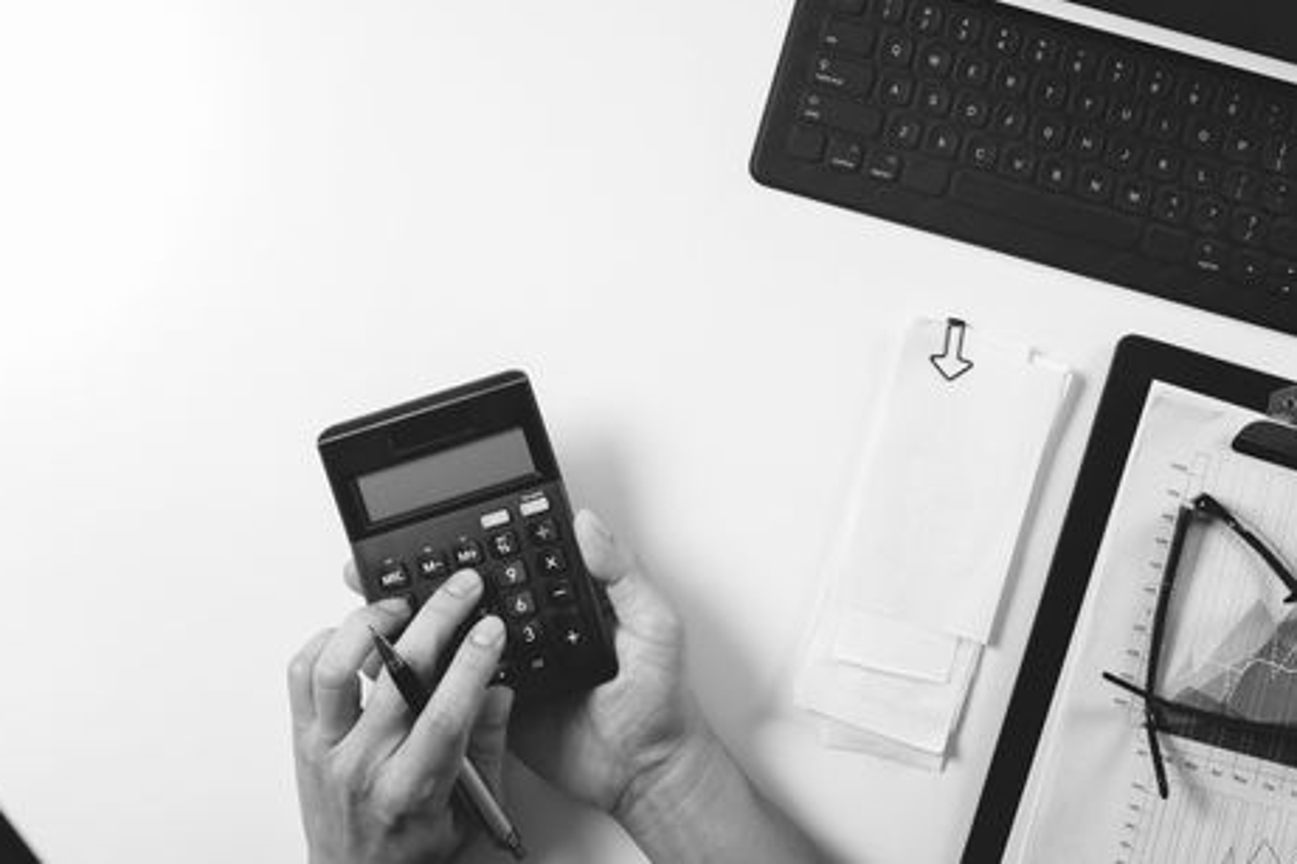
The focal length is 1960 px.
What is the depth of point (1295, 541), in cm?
88.3
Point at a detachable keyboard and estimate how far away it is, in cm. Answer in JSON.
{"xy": [1062, 144], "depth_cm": 88.8}
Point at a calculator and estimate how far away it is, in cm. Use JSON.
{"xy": [474, 522], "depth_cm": 86.6}
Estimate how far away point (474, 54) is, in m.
0.907
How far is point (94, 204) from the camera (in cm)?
90.7
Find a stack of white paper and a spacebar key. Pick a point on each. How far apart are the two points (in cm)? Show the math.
Stack of white paper: at (927, 541), depth ≈ 88.8 cm
Spacebar key: at (1045, 212), depth ≈ 88.8 cm
Difference in the image plane ≈ 15.8 cm
Depth difference = 88.8 - 88.8 = 0.0 cm
Total distance = √(difference in the image plane² + depth difference²) = √(15.8² + 0.0²) = 15.8 cm
